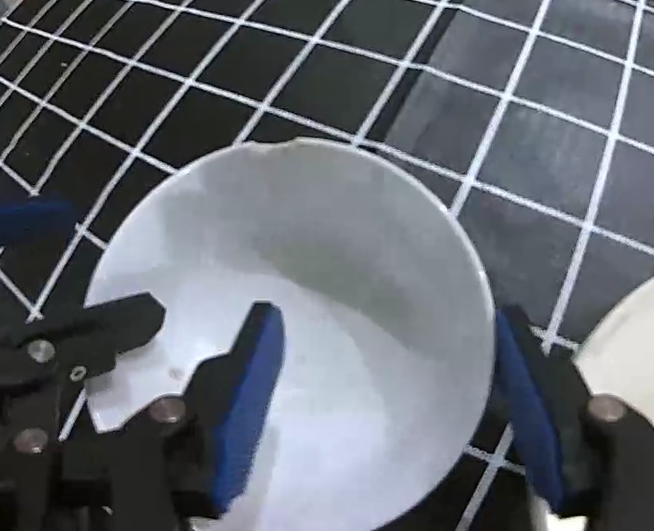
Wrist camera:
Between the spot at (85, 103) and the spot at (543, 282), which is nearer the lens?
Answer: spot at (543, 282)
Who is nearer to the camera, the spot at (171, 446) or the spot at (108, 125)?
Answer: spot at (171, 446)
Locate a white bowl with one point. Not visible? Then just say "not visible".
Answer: (337, 349)
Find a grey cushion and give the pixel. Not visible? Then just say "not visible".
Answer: not visible
